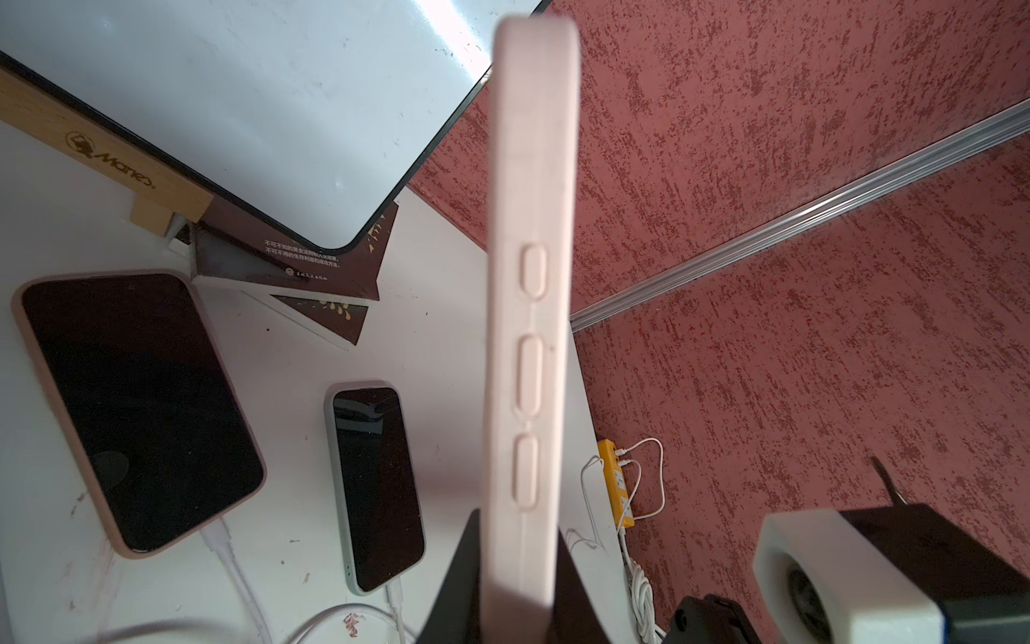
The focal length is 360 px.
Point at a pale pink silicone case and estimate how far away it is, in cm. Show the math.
Location: (534, 81)
Edge pixels: (488, 328), (567, 330)
Span in pixels = √((567 - 488)² + (330 - 328)²) = 79 px
True span ≈ 1.1 cm
Distance from the camera = focal length · true span / span in pixels = 360 · 1.1 / 79 = 5.0 cm
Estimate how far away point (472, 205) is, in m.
0.620
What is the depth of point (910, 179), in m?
0.667
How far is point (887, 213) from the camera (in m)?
0.675
